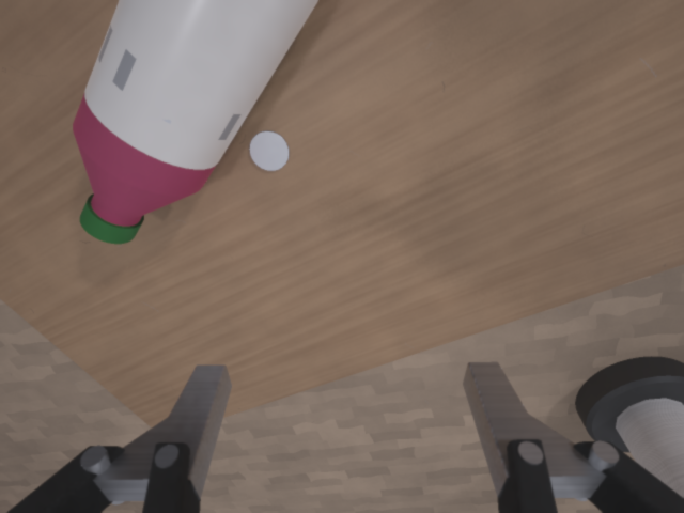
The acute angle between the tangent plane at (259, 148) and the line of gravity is 90 degrees.
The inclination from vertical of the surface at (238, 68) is 43 degrees.
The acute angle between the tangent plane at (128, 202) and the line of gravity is 53 degrees.
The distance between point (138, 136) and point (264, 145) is 7.6 centimetres.
